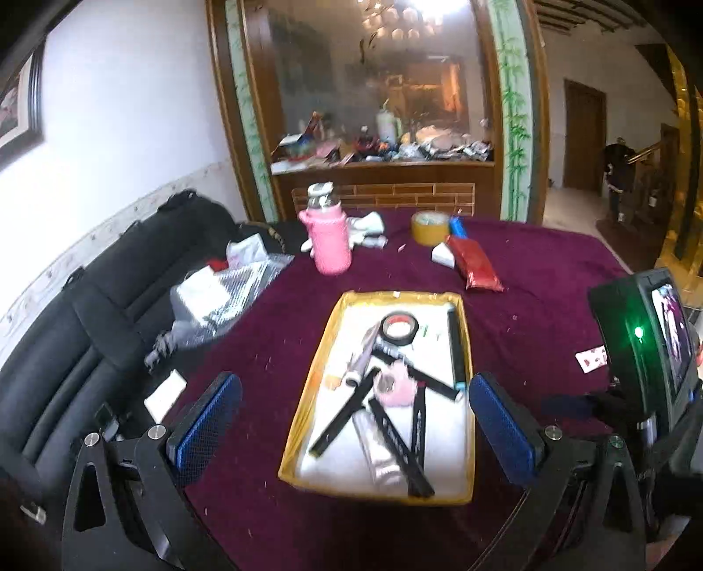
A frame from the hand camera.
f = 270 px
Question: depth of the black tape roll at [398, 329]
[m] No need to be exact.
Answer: 0.39 m

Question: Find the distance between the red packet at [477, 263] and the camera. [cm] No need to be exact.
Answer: 48 cm

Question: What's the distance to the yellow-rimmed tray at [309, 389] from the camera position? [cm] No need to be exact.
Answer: 30 cm

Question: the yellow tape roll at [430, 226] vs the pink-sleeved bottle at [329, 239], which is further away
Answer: The yellow tape roll

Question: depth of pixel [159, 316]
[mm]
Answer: 916 mm

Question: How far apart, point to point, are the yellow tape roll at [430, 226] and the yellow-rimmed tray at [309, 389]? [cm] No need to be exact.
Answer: 47 cm

